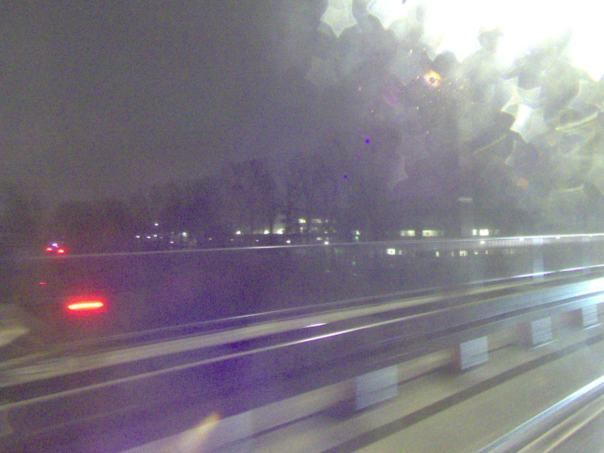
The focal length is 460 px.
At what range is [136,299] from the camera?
6794cm

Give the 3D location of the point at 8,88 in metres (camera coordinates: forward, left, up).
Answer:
(3.31, 2.07, 0.94)

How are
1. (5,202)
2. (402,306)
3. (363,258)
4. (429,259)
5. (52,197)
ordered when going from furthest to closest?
(402,306)
(429,259)
(363,258)
(52,197)
(5,202)

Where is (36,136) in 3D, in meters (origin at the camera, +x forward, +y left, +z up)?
(3.43, 1.94, 0.64)

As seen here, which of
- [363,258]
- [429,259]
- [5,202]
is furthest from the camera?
[429,259]

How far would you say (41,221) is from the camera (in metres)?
3.51

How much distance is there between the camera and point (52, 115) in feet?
11.6

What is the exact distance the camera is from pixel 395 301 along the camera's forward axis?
6183 cm

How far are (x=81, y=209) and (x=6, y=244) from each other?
1.78 feet

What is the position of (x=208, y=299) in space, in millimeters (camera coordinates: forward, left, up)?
(65010, 12954, -9780)

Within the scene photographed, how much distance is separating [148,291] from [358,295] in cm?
3378

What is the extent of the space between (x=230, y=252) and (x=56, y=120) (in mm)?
2739

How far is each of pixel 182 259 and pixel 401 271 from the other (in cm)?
386

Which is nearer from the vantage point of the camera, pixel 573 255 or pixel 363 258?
pixel 363 258

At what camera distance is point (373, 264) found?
732 cm

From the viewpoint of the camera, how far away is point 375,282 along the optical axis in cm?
739

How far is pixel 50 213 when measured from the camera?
3503 mm

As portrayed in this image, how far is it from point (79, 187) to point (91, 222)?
0.28 m

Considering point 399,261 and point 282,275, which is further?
point 399,261

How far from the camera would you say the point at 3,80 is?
3.30 meters

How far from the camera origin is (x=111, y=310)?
195ft

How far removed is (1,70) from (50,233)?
1.14m

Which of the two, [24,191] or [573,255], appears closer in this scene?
[24,191]
